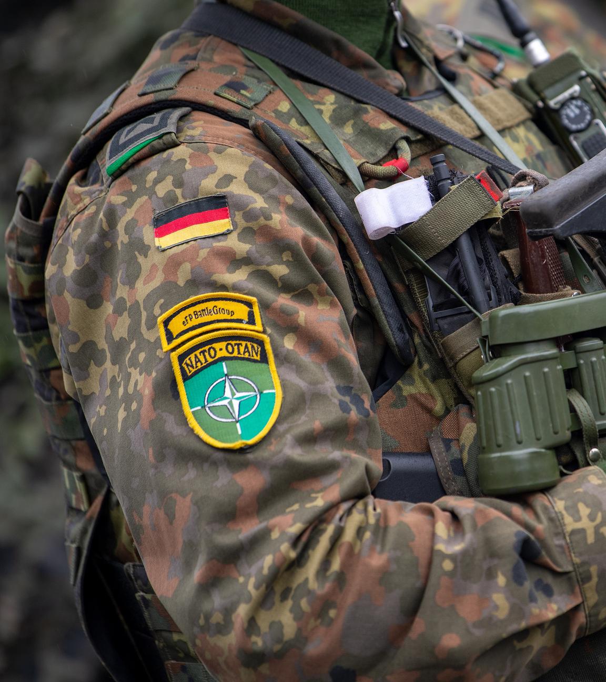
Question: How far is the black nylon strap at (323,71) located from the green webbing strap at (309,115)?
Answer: Estimated: 0.06 meters.

